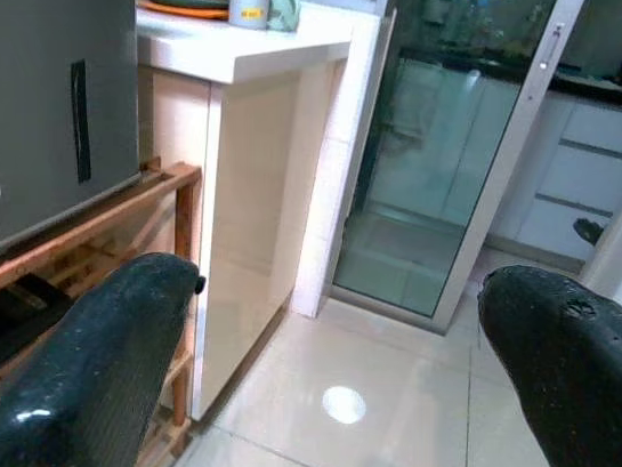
How much more remote from the camera is the surface at (509, 159) than the surface at (22, 18) (inches)? A rough figure will do. Just about 34 inches.
camera to the surface at (442, 344) distance pls
In inches, please. A rough figure will do. 52 inches or so.
In this picture, how far from the camera is the surface at (90, 266) (inches)? A rough figure will do. 25 inches from the camera.
Of the two, the surface at (98, 161) and the surface at (142, 183), which is closest to the camera? The surface at (98, 161) is nearer the lens.
Please report the distance between the lens and the surface at (575, 361). In inches, please. A rough figure will do. Roughly 3 inches.
